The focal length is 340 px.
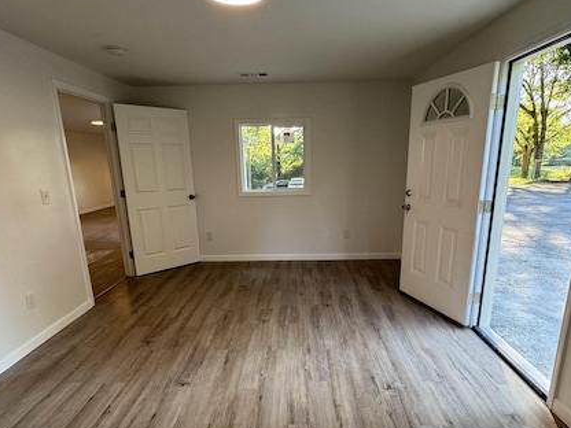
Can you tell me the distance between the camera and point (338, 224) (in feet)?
15.0

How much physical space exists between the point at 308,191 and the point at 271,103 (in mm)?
1184

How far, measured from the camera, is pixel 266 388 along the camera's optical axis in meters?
1.95

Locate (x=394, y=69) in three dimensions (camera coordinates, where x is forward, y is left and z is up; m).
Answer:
(3.70, -1.16, 1.49)

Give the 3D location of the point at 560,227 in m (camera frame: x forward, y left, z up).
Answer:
(4.49, -3.76, -0.20)

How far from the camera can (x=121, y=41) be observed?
9.08 feet

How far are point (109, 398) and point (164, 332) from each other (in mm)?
798

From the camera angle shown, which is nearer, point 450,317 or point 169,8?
point 169,8

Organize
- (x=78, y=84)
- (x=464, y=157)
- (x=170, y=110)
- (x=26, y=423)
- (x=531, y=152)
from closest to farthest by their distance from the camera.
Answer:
(x=26, y=423) → (x=464, y=157) → (x=78, y=84) → (x=170, y=110) → (x=531, y=152)

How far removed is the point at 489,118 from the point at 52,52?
3.44 metres

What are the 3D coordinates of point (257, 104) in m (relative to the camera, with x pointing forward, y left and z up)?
(4.39, 0.34, 1.33)

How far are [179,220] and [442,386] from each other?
11.7ft

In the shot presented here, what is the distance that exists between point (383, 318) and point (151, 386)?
1.88 metres

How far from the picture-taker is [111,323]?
2.90 m

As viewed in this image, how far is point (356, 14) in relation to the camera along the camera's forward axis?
7.54 ft

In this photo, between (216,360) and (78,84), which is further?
(78,84)

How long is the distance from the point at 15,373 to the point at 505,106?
3.79 meters

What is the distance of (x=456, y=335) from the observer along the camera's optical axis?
8.21ft

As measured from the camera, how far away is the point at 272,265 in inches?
175

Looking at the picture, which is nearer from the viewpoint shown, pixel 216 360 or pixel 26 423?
pixel 26 423

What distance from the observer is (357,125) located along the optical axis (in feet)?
14.4

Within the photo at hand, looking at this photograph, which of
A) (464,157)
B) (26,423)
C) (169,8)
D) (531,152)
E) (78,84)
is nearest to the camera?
(26,423)

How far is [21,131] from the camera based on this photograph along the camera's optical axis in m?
2.60
